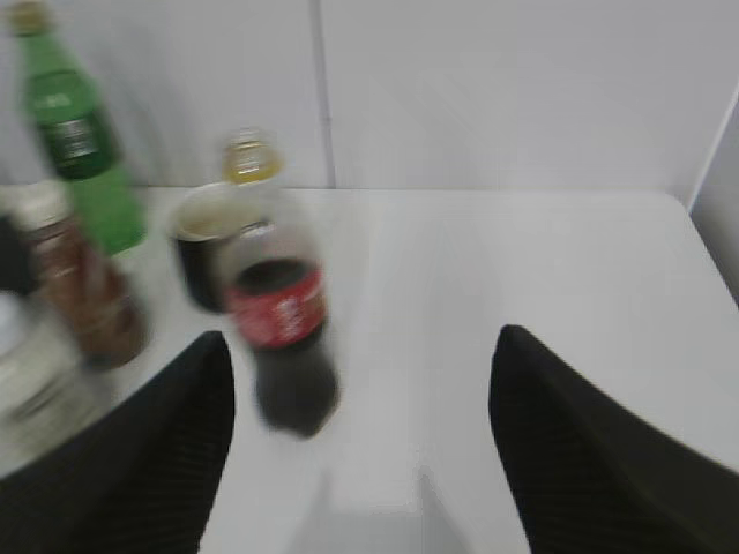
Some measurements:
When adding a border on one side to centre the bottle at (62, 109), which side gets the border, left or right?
Left.
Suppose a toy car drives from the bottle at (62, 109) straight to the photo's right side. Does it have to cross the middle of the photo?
Yes.
